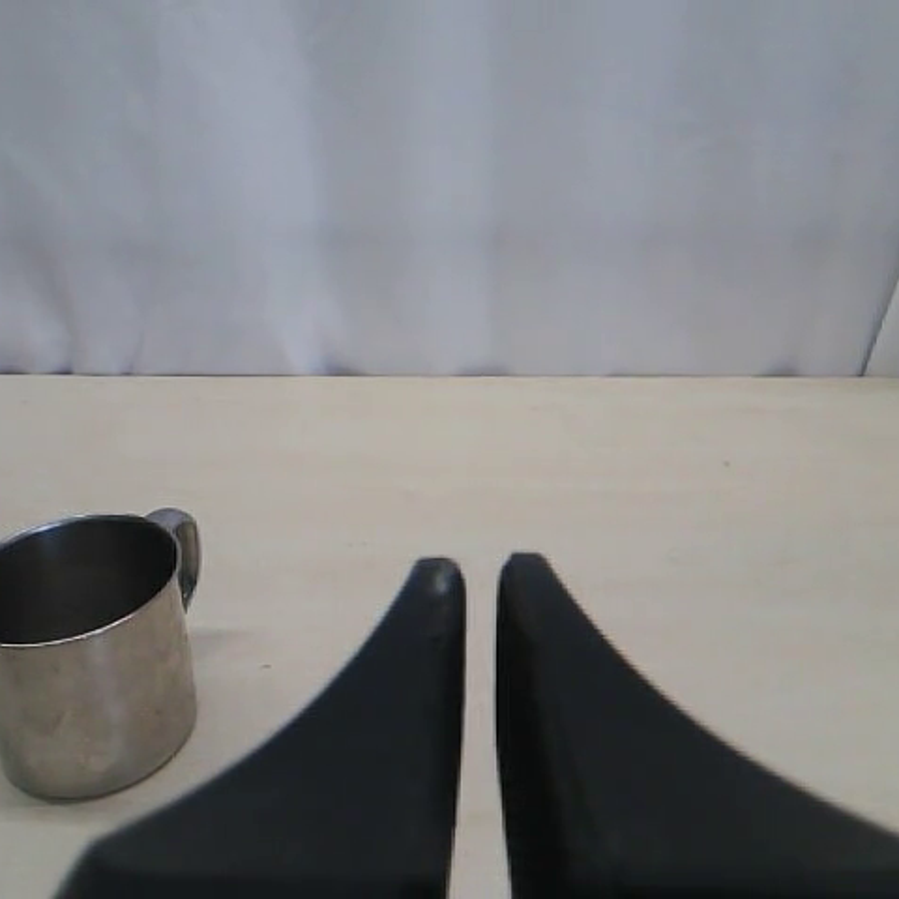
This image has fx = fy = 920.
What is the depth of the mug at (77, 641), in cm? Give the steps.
Physical span ≈ 11.1 cm
Edges: (68, 518), (89, 797)
Apparent span = sqrt((89 - 68)^2 + (797 - 518)^2) = 280 px
Distance = focal length * physical span / apparent span = 920 * 11.1 / 280 = 36.5 cm
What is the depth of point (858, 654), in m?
0.44
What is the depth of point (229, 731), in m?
0.39
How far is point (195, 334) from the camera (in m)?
0.71
